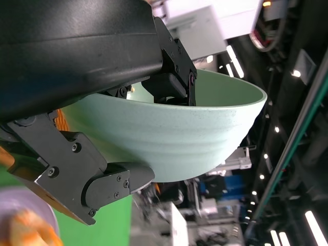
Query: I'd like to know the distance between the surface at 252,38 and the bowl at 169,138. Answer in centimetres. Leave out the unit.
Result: 566.2
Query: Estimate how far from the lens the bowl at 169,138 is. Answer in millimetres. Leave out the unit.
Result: 132
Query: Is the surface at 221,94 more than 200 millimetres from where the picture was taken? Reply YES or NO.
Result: YES.
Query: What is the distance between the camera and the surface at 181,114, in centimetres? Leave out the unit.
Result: 12.0
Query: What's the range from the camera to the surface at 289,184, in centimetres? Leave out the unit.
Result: 501.5
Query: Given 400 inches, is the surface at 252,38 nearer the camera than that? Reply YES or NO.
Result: YES.
